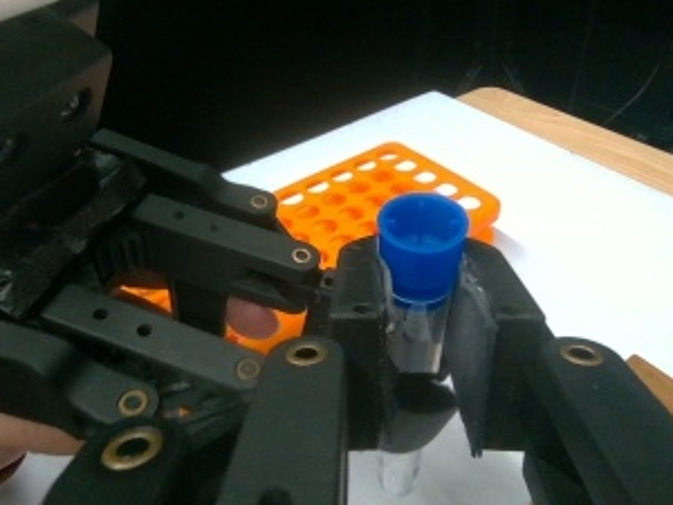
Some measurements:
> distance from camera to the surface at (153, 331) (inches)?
roughly 4.1 in
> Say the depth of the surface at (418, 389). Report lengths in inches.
roughly 3.5 in
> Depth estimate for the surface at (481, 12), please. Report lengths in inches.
roughly 56.1 in
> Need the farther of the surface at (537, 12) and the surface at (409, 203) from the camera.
the surface at (537, 12)
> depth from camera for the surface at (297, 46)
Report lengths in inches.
roughly 44.8 in
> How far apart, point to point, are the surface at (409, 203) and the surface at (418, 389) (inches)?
roughly 1.4 in
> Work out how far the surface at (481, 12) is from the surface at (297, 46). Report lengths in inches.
roughly 25.2 in
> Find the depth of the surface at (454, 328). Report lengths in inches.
roughly 3.4 in
